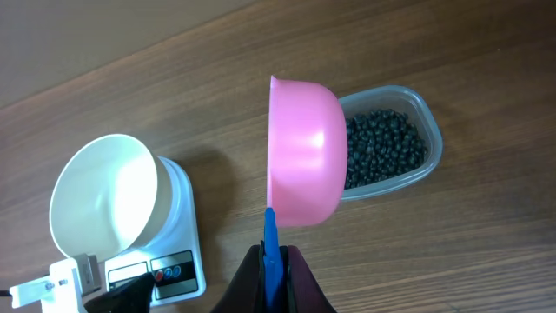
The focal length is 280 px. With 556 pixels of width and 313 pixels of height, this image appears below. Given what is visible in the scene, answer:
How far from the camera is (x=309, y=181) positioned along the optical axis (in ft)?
0.370

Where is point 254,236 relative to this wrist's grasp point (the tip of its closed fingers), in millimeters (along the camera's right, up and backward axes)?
(-28, -78, -302)

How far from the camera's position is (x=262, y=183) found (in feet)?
1.369

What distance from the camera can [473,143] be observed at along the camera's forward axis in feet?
1.174

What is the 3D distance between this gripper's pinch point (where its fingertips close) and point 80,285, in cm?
28.0

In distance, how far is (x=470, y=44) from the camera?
397 millimetres

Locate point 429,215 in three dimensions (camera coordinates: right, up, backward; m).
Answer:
(0.192, -0.073, -0.347)

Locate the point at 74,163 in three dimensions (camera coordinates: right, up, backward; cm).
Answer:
(-28.1, -1.1, -39.1)

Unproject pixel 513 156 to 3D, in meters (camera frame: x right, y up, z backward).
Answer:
(0.293, 0.000, -0.341)

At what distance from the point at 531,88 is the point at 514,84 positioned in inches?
0.70

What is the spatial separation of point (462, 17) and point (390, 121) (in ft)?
0.722

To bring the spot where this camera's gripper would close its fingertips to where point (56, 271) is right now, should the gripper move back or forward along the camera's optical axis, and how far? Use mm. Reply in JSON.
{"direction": "forward", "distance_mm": 174}

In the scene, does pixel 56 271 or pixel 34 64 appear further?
pixel 34 64

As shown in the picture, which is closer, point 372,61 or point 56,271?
point 56,271

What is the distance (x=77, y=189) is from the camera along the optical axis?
0.401 metres

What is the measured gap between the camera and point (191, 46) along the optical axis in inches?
21.14

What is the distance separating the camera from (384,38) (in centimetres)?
43.6

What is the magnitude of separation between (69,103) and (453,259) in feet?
2.370

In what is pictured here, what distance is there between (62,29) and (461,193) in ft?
2.246

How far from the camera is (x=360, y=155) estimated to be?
341mm

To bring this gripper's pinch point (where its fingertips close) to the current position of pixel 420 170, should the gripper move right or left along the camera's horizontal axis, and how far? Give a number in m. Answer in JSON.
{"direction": "right", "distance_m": 0.153}

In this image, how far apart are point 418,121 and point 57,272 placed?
16.24 inches

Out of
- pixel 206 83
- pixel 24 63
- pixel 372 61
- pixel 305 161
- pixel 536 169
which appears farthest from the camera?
pixel 24 63

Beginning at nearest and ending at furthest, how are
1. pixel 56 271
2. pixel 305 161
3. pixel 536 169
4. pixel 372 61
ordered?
pixel 305 161
pixel 56 271
pixel 536 169
pixel 372 61

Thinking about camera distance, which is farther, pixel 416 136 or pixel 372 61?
pixel 372 61

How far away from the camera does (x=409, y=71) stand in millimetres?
409

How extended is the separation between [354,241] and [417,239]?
7.4 centimetres
